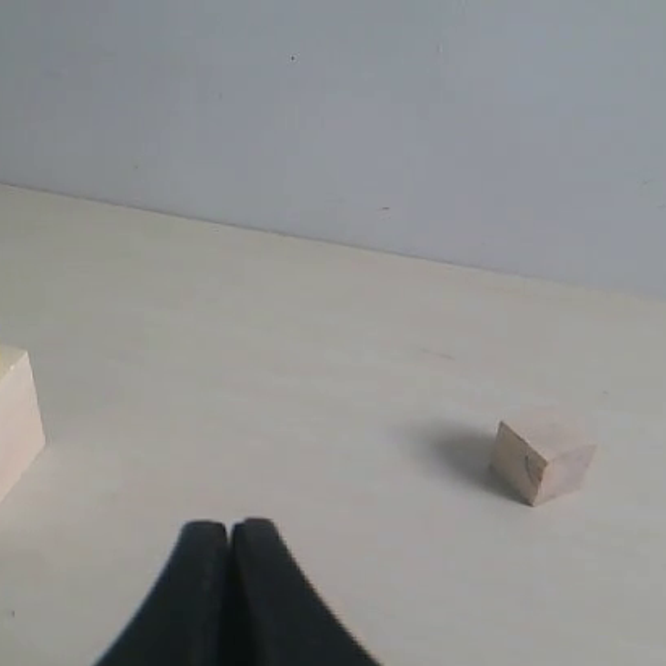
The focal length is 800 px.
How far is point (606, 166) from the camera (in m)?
0.62
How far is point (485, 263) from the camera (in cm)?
70.7
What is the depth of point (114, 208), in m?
0.82
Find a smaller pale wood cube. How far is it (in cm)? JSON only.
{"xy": [543, 452], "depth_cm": 47.1}
